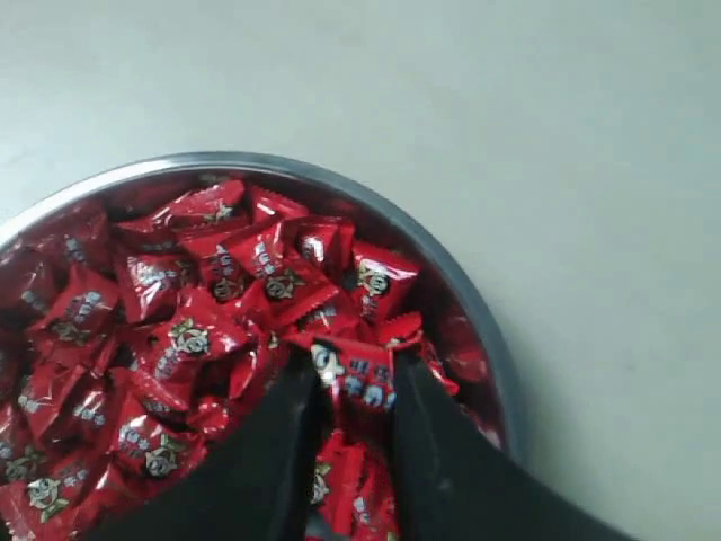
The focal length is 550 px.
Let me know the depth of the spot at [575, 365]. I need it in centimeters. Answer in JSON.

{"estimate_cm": 24.0}

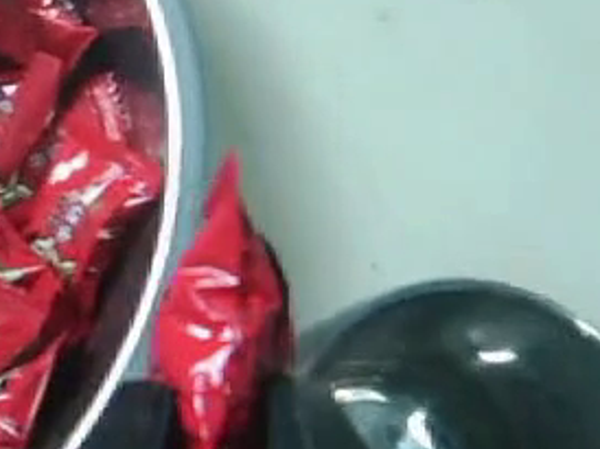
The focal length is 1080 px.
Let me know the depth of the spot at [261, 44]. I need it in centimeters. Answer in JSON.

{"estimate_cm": 27.5}

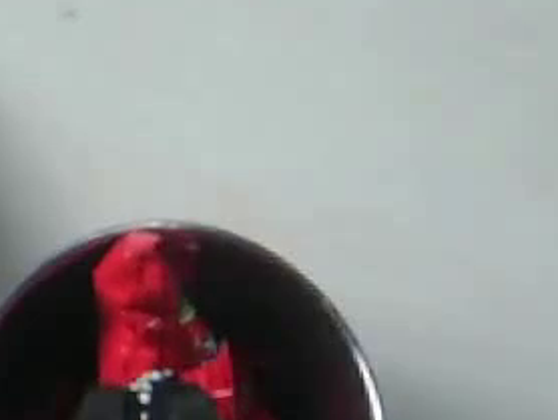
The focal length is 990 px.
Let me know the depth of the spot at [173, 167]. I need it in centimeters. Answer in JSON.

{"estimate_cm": 24.9}

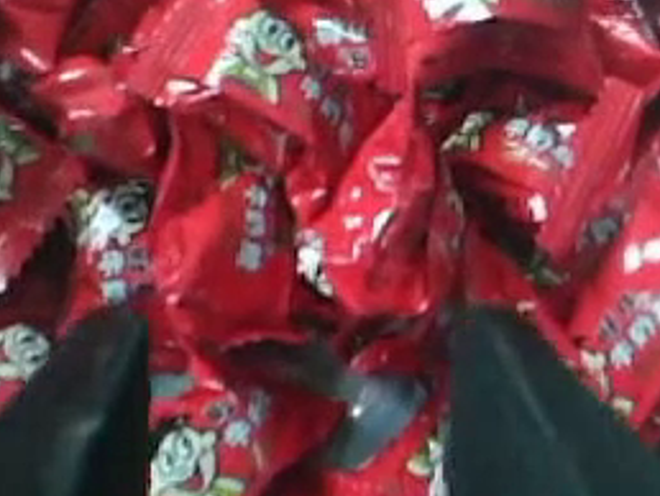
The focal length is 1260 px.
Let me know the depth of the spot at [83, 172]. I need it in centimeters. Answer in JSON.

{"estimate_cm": 20.6}

